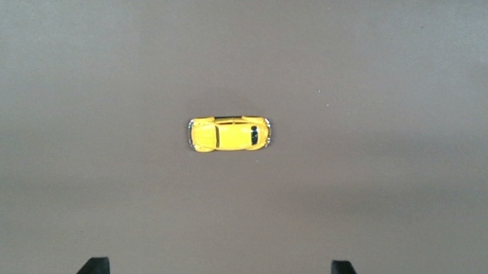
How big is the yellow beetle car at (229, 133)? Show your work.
True span ≈ 11.1 cm
Edge pixels: (189, 135), (270, 132)
Span in the image = √((270 − 189)² + (135 − 132)²) = 81 px
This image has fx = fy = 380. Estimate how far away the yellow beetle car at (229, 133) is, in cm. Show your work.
Distance from the camera = focal length × true span ÷ span in the image = 380 × 11.1 ÷ 81 = 52.1 cm
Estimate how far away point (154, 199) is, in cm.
54.8
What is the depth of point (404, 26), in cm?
51.2
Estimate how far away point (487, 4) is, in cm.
50.9
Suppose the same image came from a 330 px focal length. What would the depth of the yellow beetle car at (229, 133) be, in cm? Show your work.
Distance from the camera = focal length × true span ÷ span in the image = 330 × 11.1 ÷ 81 = 45.2 cm
